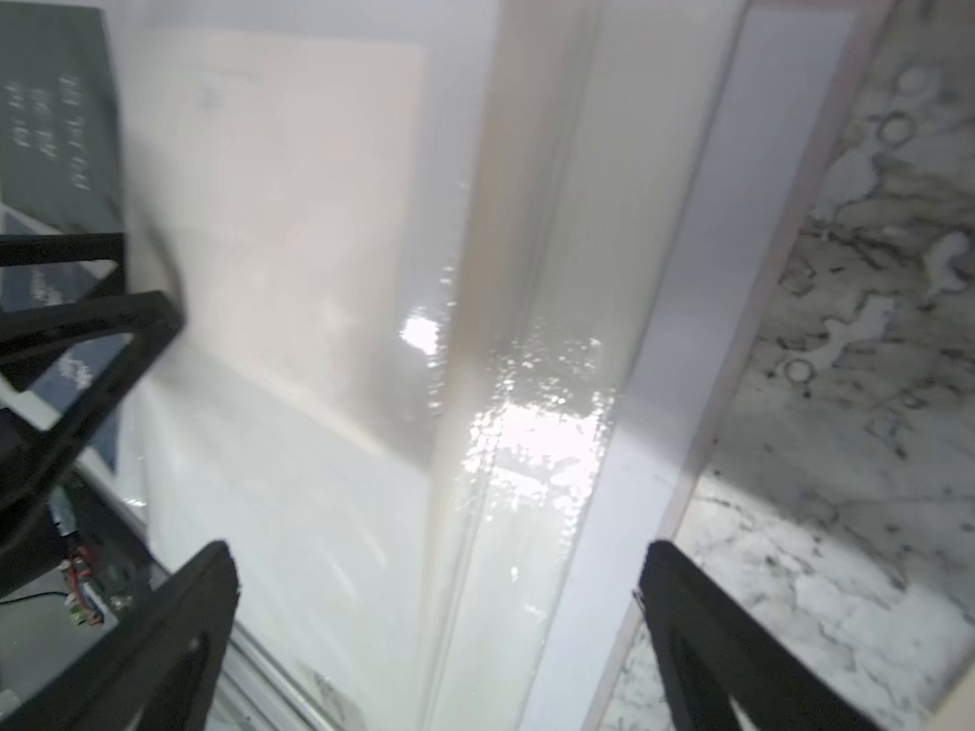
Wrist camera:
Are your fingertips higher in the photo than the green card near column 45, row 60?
No.
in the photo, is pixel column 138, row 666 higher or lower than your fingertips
Lower.
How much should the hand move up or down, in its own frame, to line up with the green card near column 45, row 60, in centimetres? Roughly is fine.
9 cm up.
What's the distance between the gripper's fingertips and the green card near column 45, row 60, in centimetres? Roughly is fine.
28 cm.
